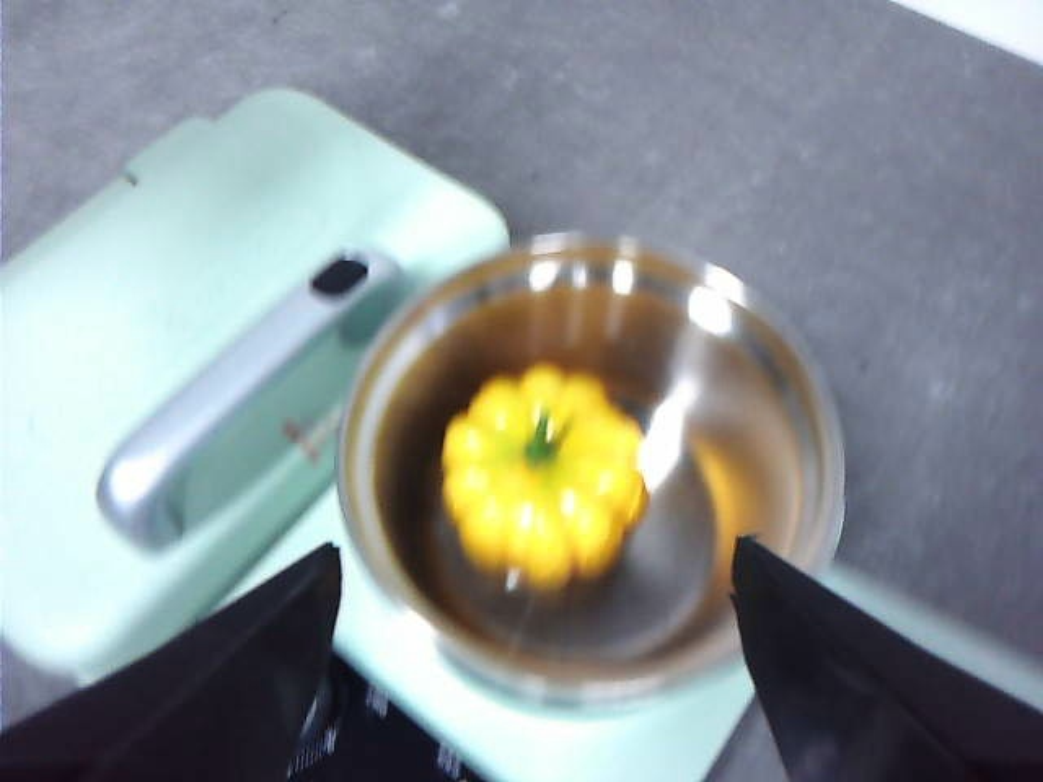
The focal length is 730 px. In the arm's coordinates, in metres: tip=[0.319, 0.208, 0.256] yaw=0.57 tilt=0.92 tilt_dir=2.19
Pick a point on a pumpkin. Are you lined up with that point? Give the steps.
Pumpkin: pixel (541, 473)
Spot straight below the gripper: (552, 668)
Error right in the picture ~ -0.005 m
Error up in the picture ~ 0.071 m
Picture right, in the arm's axes = (cos(yaw), sin(yaw)) = (cos(0.57), sin(0.57)) = (0.842, 0.540)
Picture up, in the arm's axes = (-sin(yaw), cos(yaw)) = (-0.540, 0.842)
Move = error right * picture right + error up * picture up = -0.005 * (0.842, 0.540) + 0.071 * (-0.540, 0.842) = (-0.043, 0.057) m
Target = tip + move = (0.319, 0.208) + (-0.043, 0.057) = (0.276, 0.265) m
Length of the move = sqrt((-0.043)**2 + 0.057**2) = 0.071 m
Lined up (within 0.02 m)? 0.071 >= 0.02, so no
